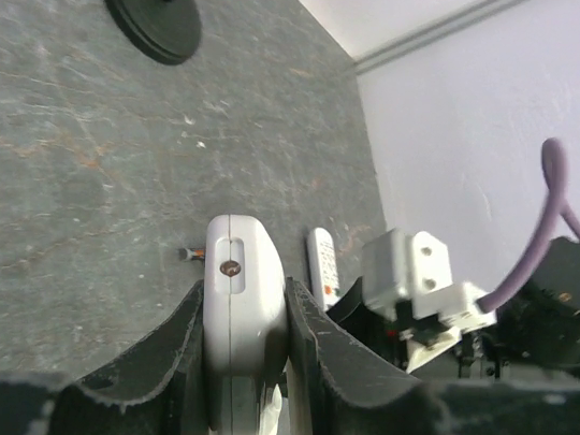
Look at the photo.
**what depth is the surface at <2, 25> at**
28.6 cm.

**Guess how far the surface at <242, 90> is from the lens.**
52.9 cm.

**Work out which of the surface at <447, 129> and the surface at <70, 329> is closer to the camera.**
The surface at <70, 329>.

